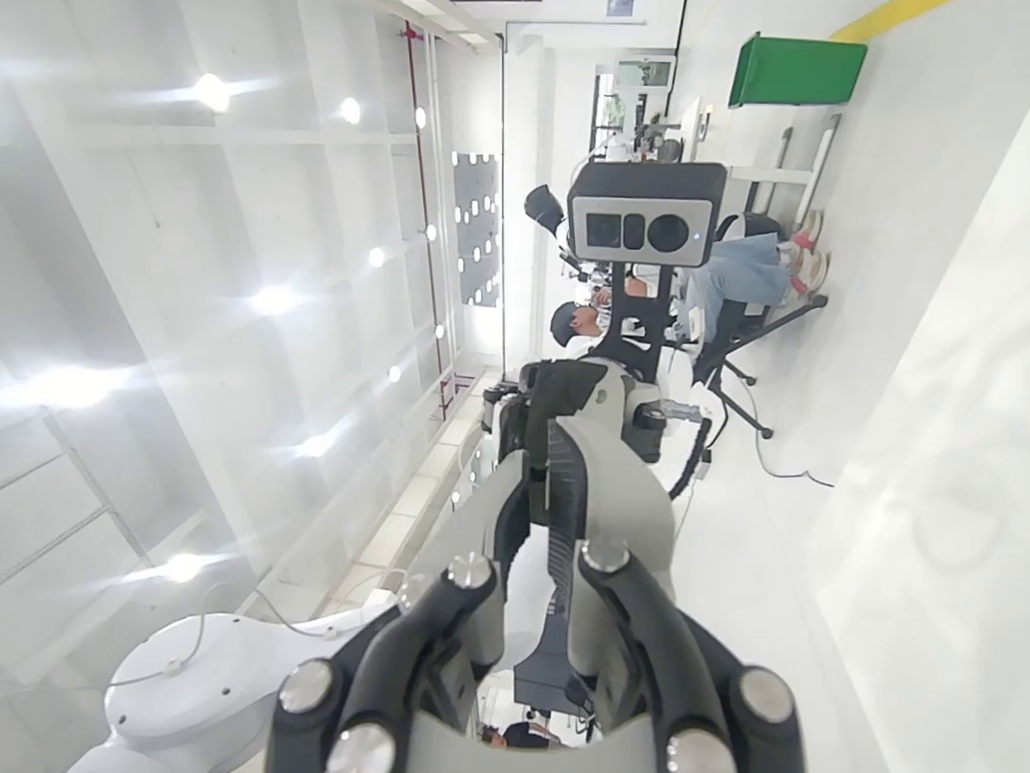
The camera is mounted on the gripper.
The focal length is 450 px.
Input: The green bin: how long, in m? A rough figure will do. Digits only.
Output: 0.5
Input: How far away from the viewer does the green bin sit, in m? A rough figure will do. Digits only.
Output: 1.8
